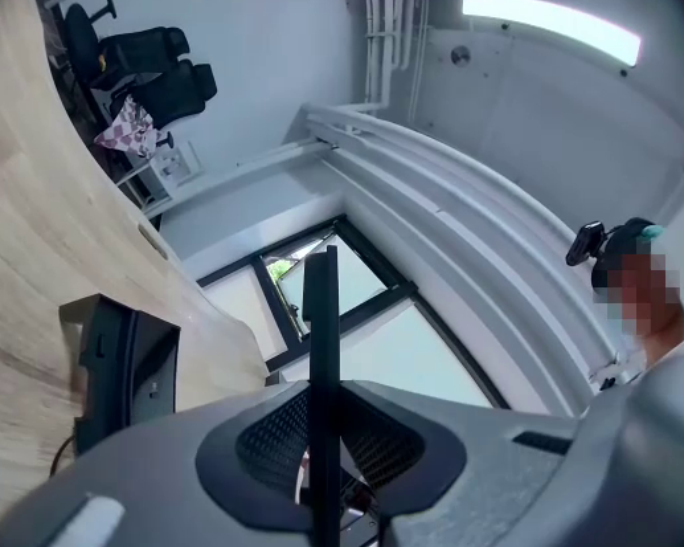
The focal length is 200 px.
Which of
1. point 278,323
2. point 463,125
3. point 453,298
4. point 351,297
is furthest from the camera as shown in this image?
point 463,125

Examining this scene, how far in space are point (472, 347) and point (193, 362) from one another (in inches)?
55.68

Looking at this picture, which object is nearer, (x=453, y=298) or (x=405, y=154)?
(x=453, y=298)

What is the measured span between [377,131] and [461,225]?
863 millimetres

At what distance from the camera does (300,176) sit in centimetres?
187.1

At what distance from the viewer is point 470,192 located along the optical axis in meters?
1.059

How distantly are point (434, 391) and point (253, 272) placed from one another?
1583 millimetres

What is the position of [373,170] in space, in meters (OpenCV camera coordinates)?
(0.274, -0.870, 1.599)

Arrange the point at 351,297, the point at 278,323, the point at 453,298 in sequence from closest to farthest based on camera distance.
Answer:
the point at 453,298 < the point at 278,323 < the point at 351,297

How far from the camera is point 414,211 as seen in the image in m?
1.415

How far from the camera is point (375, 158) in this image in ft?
4.670

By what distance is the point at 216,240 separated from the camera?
53.14 inches

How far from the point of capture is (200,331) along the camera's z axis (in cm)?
43.8

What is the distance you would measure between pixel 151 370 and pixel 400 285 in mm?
1389

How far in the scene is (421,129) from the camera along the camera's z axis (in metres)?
2.161

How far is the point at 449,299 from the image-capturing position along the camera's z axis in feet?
3.790

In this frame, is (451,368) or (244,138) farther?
(244,138)

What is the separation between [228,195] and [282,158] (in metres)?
0.651

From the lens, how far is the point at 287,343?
1.183m

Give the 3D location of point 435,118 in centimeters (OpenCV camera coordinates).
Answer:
(111.1, -180.5, 193.8)

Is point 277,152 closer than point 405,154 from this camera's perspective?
No

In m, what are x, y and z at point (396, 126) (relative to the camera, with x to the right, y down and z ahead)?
(0.369, -0.972, 1.163)

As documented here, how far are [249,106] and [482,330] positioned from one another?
8.852 feet
